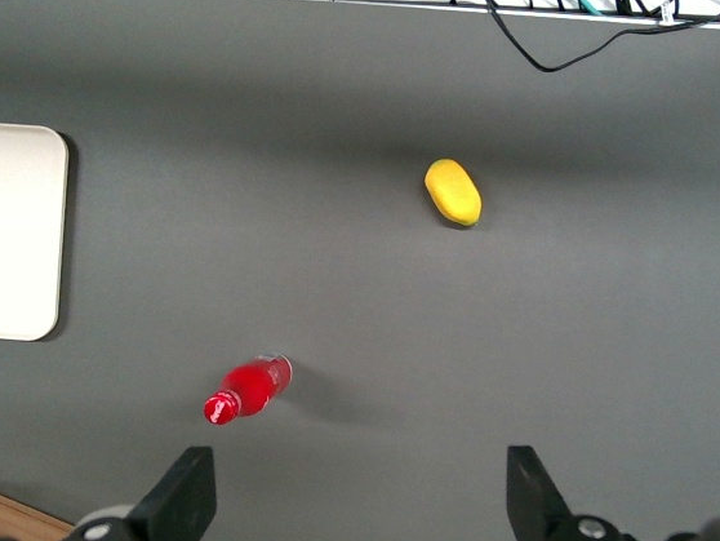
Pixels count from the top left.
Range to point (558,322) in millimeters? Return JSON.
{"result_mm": 619}
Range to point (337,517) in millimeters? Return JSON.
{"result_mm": 650}
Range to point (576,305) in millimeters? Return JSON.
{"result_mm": 617}
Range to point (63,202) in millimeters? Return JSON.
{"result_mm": 667}
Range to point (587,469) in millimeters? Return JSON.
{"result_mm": 626}
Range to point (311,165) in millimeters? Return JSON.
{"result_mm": 642}
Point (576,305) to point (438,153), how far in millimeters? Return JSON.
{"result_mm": 254}
